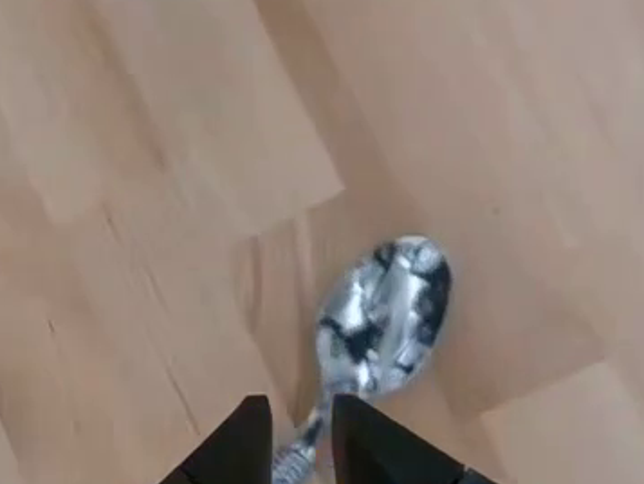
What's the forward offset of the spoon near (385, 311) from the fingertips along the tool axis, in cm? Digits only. 5.8
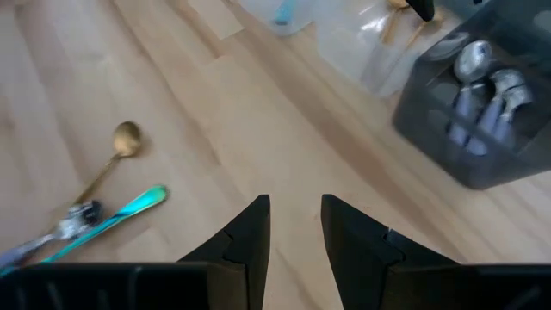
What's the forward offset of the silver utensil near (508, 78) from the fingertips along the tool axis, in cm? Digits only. 24.2
